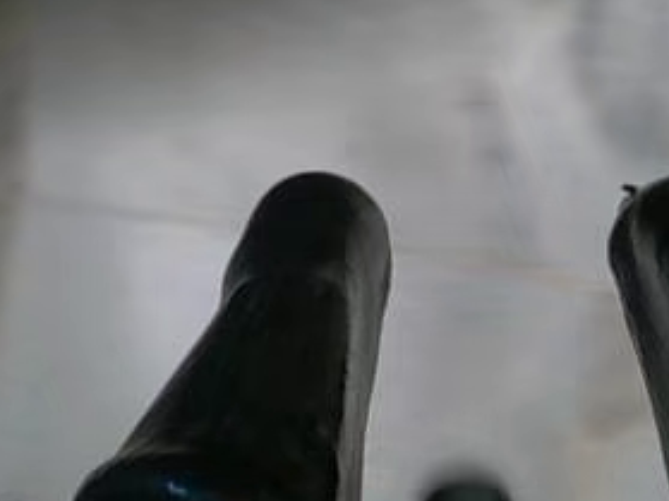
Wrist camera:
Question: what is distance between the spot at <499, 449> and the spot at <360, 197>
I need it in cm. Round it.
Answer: 56 centimeters

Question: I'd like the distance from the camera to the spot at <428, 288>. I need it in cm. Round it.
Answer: 65 centimeters

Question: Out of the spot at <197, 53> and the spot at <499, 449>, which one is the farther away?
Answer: the spot at <197, 53>

